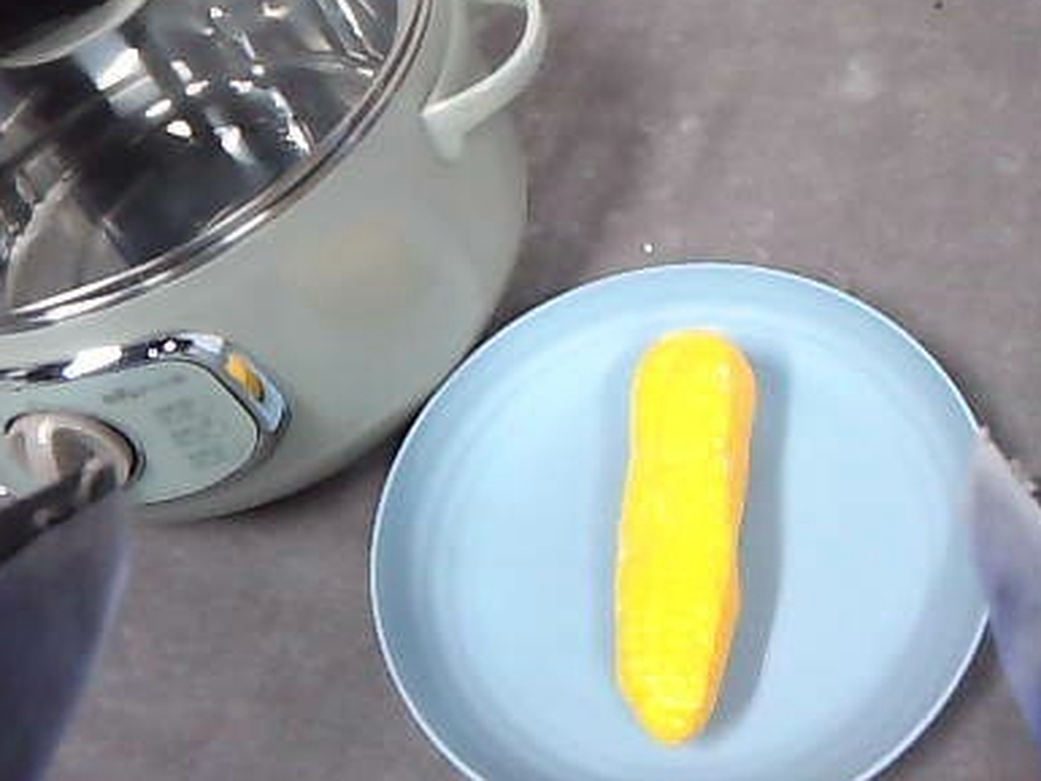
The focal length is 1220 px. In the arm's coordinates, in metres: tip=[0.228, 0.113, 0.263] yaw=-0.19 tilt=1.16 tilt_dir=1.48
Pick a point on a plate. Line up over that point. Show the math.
Plate: at (485, 593)
Going straight down, the gripper lands: below the image
Offset right in the image ≈ -0.078 m
Offset up in the image ≈ 0.130 m
Image right, in the arm's axes = (cos(yaw), sin(yaw)) = (cos(-0.19), sin(-0.19)) = (0.982, -0.189)
Image up, in the arm's axes = (-sin(yaw), cos(yaw)) = (0.189, 0.982)
Move = offset right × image right + offset up × image up = -0.078 × (0.982, -0.189) + 0.130 × (0.189, 0.982) = (-0.052, 0.142) m
Target = tip + move = (0.228, 0.113) + (-0.052, 0.142) = (0.176, 0.255) m
Distance to move = √((-0.052)² + 0.142²) = 0.151 m
Lined up before the move (within 0.02 m)? 0.151 ≥ 0.02, so no
